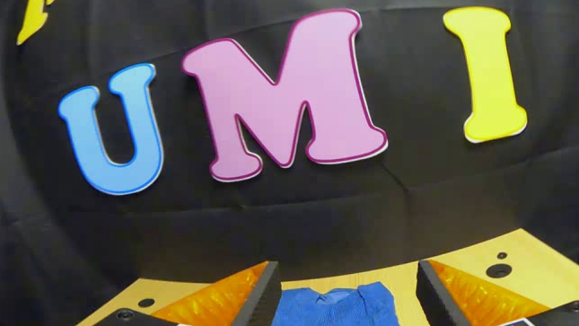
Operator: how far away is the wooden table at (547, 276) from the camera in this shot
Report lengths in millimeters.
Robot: approximately 333 mm
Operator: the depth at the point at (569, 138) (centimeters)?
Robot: approximately 44.0 cm
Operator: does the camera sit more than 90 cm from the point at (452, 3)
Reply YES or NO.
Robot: NO
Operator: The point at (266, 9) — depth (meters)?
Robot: approximately 0.473 m
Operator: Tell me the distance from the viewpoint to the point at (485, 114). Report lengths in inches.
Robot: approximately 18.3 in
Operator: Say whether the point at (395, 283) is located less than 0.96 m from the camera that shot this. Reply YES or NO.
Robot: YES
